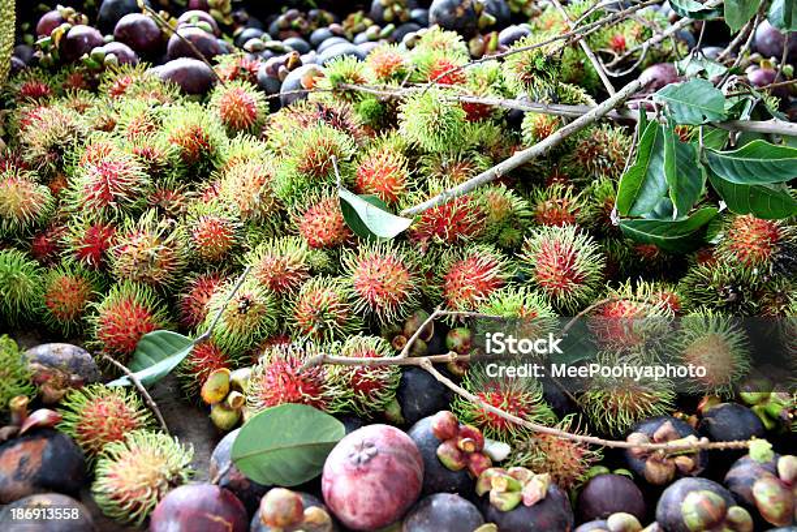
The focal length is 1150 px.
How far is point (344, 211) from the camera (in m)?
0.784
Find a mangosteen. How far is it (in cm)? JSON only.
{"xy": [235, 475], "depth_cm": 67.6}
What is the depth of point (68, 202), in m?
0.840
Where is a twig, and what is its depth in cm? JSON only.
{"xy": [529, 150], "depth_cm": 80.8}
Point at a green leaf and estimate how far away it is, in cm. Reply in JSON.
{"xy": [285, 445], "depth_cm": 67.4}
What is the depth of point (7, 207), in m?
0.824
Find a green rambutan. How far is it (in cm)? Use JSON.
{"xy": [503, 399], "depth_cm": 70.8}
